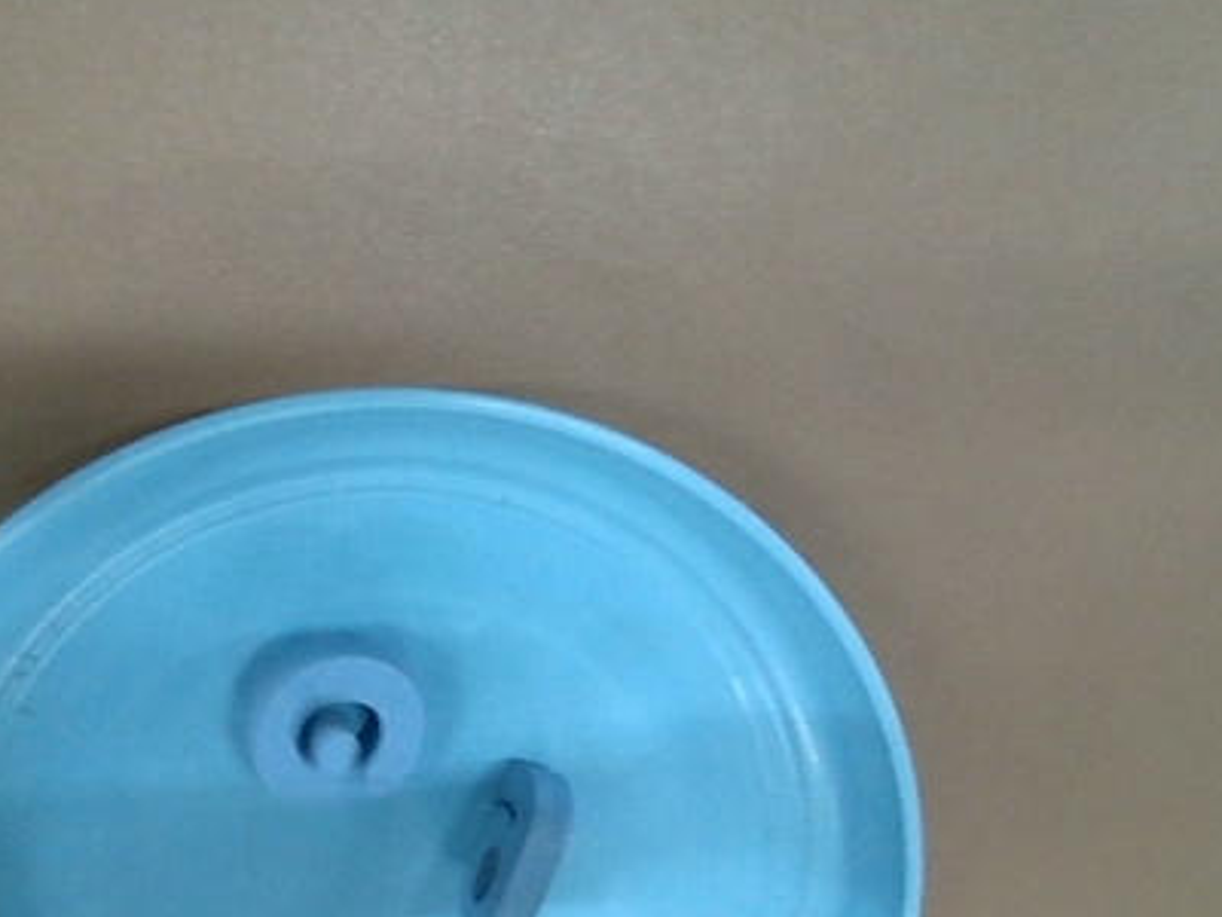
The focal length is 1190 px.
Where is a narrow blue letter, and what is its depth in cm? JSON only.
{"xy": [514, 860], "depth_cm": 22.0}
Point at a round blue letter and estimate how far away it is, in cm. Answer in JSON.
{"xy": [328, 716], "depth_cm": 21.7}
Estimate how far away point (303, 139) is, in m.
0.198
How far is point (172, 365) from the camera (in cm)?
20.3
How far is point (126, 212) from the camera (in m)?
0.197
